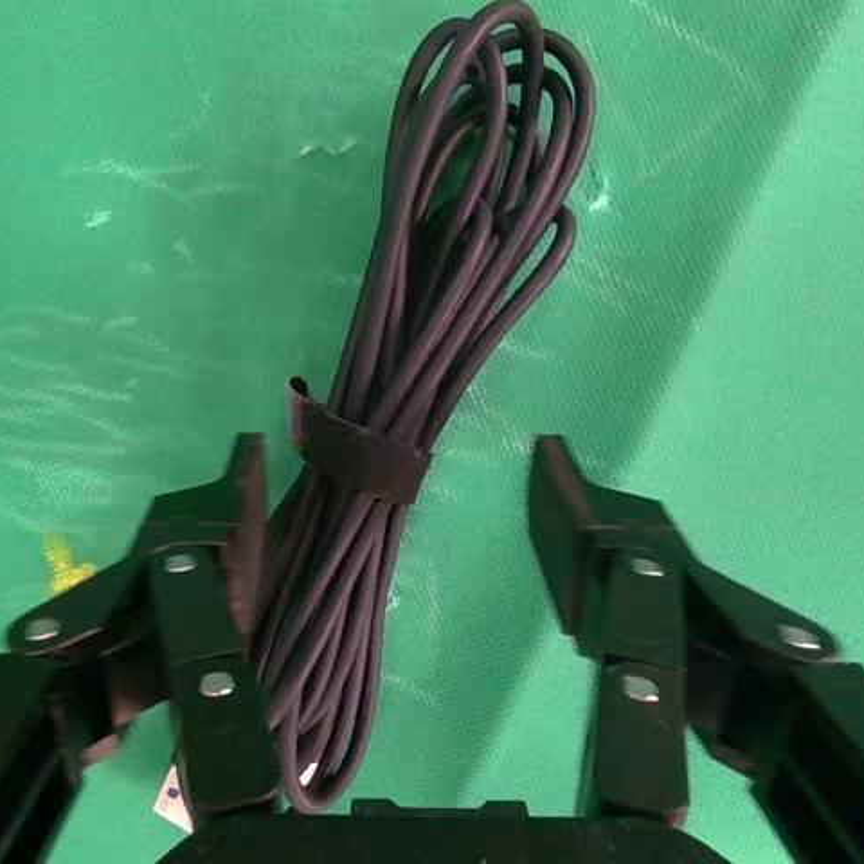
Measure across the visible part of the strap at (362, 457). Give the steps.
Actual size ≈ 2.9 cm
Opposite edges: (291, 416), (417, 488)
Apparent size = √((417 - 291)² + (488 - 416)²) = 145 px
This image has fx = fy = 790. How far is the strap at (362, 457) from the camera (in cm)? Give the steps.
Distance from the camera = focal length × actual size / apparent size = 790 × 2.9 / 145 = 15.8 cm
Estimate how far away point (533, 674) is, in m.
0.187
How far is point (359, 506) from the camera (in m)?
0.156
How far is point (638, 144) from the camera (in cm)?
16.8
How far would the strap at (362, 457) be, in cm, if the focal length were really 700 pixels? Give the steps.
Distance from the camera = focal length × actual size / apparent size = 700 × 2.9 / 145 = 14.0 cm
